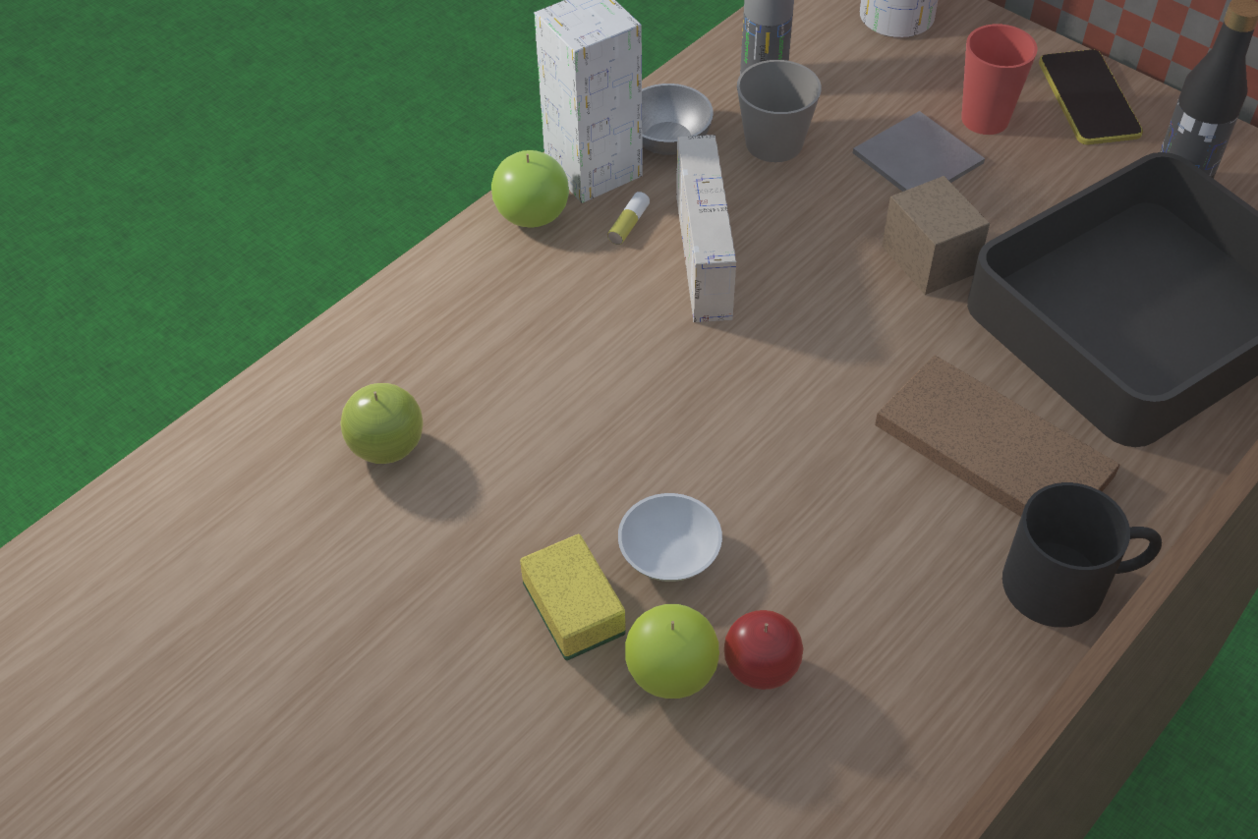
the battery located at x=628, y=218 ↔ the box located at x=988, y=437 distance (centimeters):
44
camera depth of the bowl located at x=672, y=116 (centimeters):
165
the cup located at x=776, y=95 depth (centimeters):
162
